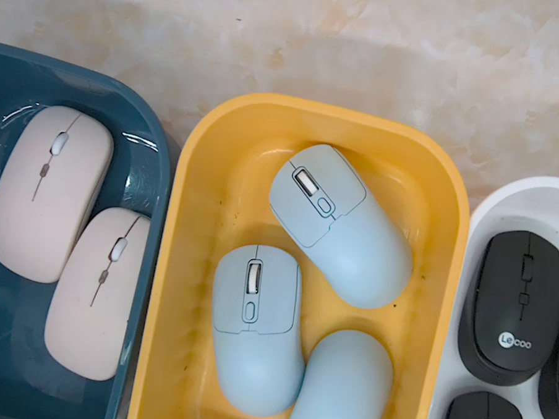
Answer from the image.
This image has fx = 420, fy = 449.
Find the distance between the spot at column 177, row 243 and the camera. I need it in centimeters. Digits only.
25.1
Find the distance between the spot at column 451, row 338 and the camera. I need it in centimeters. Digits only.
26.8
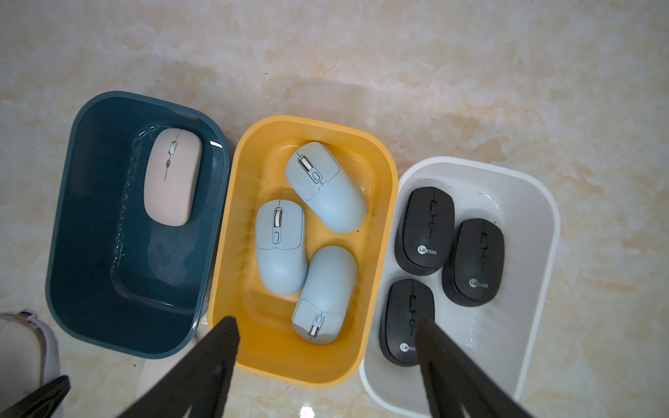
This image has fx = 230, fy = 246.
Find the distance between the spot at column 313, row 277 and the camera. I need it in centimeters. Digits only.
26.7
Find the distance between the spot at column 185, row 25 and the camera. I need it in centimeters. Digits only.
29.0
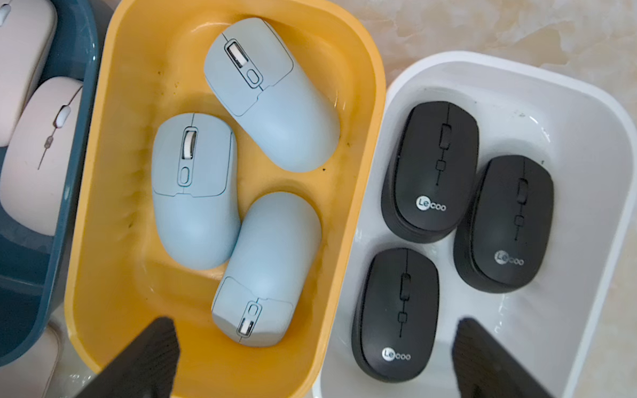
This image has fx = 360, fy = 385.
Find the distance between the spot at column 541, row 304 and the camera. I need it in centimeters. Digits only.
27.2
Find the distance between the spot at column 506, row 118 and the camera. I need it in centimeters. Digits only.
26.5
